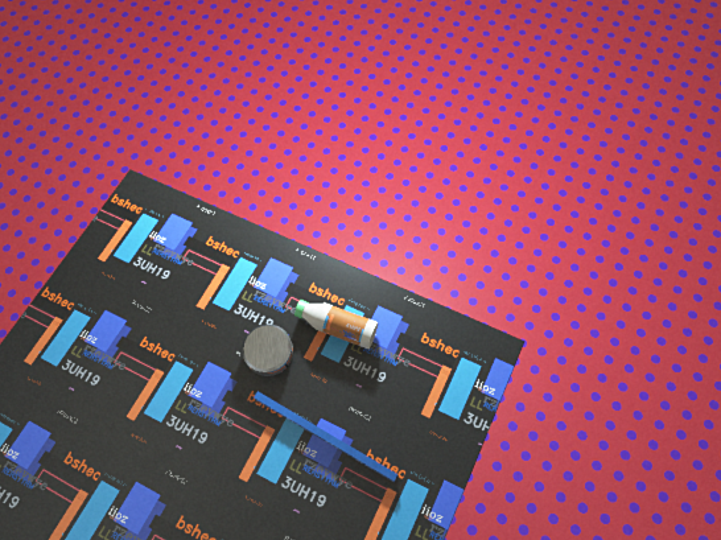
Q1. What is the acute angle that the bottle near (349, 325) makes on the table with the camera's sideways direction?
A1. 22°

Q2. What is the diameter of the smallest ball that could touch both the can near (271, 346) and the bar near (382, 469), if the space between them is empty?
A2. 3.1 centimeters

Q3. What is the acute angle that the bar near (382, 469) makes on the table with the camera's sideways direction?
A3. 30°

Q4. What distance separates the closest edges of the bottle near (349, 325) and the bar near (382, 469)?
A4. 14.1 centimeters

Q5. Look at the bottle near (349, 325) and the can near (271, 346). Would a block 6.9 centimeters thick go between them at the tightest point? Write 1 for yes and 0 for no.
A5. 0

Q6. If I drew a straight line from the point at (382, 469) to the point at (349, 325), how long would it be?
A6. 23.9 centimeters

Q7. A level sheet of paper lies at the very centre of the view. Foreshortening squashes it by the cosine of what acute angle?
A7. 24°

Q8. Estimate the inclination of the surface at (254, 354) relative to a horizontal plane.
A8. 1°

